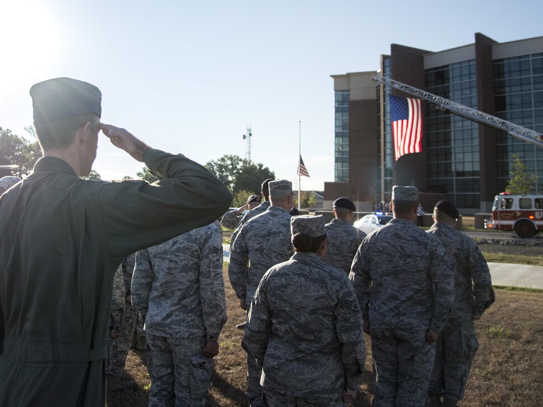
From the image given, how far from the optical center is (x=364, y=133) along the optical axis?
60.2 m

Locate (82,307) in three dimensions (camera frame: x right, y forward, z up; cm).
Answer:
(-66, 156, -36)

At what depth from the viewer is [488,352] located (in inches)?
248

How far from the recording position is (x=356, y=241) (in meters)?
6.23

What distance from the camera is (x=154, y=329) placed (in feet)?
12.4

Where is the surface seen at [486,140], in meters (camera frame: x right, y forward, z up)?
(24.83, 52.37, 7.26)

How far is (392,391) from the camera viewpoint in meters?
4.11

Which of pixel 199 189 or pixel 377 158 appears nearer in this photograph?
pixel 199 189

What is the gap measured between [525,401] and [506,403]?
0.73 ft

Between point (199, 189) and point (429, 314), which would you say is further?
point (429, 314)

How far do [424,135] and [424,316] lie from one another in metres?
56.9

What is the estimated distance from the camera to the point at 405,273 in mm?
4123

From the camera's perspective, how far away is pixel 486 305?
15.1 ft

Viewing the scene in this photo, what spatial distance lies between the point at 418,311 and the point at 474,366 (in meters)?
2.44

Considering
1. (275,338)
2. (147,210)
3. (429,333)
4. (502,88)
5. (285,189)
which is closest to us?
(147,210)

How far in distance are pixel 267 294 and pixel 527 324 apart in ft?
20.8

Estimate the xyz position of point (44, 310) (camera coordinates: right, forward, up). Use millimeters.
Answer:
(-781, 1536, -369)

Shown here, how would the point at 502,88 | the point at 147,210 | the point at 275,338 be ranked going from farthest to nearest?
the point at 502,88, the point at 275,338, the point at 147,210

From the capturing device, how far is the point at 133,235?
158 centimetres

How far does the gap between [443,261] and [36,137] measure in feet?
11.2

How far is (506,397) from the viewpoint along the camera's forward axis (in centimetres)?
491

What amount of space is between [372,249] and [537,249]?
62.7 feet
